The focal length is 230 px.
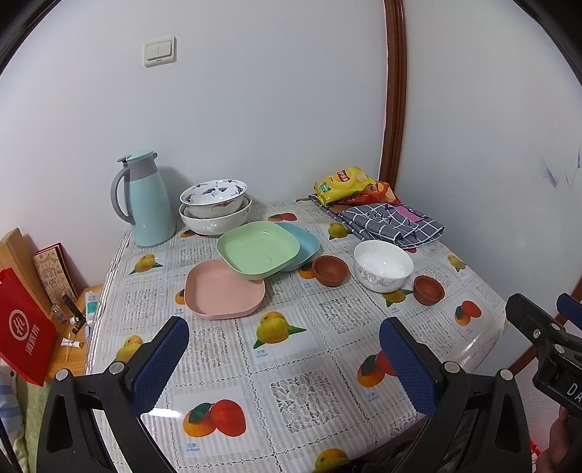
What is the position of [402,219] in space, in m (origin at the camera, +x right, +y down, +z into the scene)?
(0.322, -0.055, 0.609)

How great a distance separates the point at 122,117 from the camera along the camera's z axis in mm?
447

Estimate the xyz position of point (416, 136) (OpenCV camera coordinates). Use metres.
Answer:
(0.466, -0.378, 0.700)

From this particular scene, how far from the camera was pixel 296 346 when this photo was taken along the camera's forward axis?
12.27 inches

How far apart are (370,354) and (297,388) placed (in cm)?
12.3

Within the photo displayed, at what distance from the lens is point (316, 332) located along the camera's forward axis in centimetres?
33.5

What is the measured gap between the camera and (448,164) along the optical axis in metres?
0.602

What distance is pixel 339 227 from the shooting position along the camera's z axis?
607 mm

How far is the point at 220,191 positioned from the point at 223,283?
1.083 feet

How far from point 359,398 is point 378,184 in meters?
0.664

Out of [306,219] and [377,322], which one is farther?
[306,219]

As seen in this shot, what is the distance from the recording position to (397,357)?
0.279 feet

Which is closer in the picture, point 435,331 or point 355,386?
point 355,386

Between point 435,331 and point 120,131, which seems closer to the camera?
point 435,331

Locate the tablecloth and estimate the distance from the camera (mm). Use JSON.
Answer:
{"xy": [307, 352], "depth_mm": 303}

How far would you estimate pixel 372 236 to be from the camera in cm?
53.8

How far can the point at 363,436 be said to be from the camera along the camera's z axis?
0.626 feet

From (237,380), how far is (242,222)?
38.4 cm
